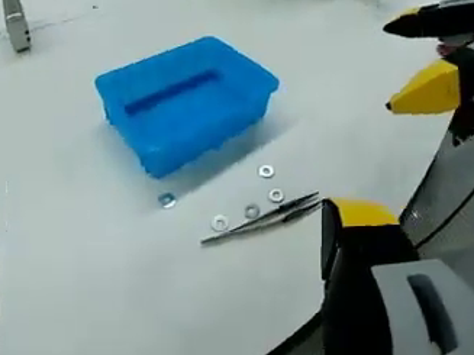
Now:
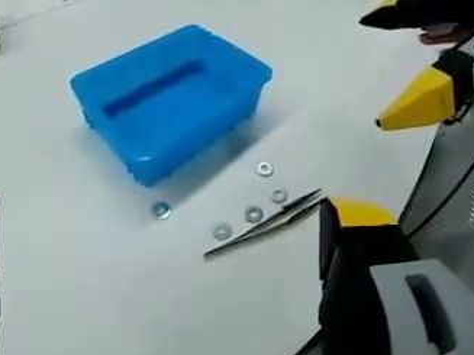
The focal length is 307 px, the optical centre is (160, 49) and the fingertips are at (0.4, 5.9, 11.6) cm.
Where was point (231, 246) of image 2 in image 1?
[227, 236]
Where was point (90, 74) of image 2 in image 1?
[113, 75]
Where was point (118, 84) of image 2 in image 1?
[138, 86]
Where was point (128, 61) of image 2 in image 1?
[148, 66]
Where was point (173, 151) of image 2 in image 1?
[182, 149]
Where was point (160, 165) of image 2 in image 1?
[169, 161]
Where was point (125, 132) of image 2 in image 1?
[141, 130]
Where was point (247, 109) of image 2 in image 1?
[254, 115]
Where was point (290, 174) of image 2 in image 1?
[289, 178]
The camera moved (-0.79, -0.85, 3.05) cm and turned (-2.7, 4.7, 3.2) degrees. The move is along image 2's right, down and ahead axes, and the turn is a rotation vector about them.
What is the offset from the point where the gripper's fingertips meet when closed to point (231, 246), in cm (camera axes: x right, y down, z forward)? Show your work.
Match in image 1: (227, 236)
Lens distortion: too large to triangulate
Depth by eye ≈ 20.2 cm
Right of the camera ≈ 5.6 cm
Down from the camera ≈ 15.6 cm
Offset = (right, down, depth) − fingertips = (5.6, 15.6, 20.2) − (0.4, 5.9, 11.6) = (5.2, 9.7, 8.6) cm
Between the fingers? no
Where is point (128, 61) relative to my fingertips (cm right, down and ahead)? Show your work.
Match in image 1: (148, 66)
Lens distortion: small
Without the rotation = (148, 66) rotated by (2.7, -4.7, -3.2) degrees = (123, 53)
Parallax in y = 53 − 61 = -8 px, too small to triangulate
Depth by eye ≈ 32.1 cm
Right of the camera = (x − centre x) × depth / focal length = (128 − 160) × 32.1 / 307 = -3.3 cm
Down from the camera = (y − centre y) × depth / focal length = (61 − 49) × 32.1 / 307 = 1.3 cm
Offset = (right, down, depth) − fingertips = (-3.3, 1.3, 32.1) − (0.4, 5.9, 11.6) = (-3.7, -4.6, 20.5) cm
Between the fingers? no
